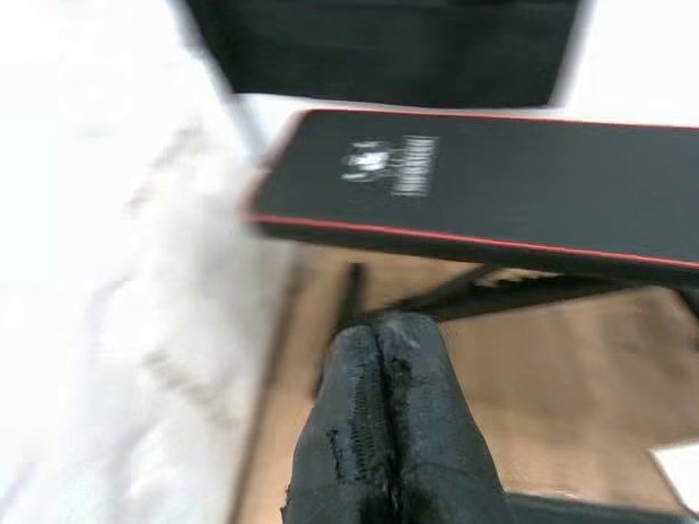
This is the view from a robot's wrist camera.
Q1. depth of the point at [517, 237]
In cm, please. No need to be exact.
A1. The scene depth at the point at [517, 237] is 49 cm.

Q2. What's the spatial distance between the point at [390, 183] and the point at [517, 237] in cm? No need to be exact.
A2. distance from the point at [390, 183] to the point at [517, 237] is roughly 17 cm

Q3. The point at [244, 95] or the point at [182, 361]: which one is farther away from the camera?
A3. Between the point at [244, 95] and the point at [182, 361], the more distant from the lens is the point at [244, 95].

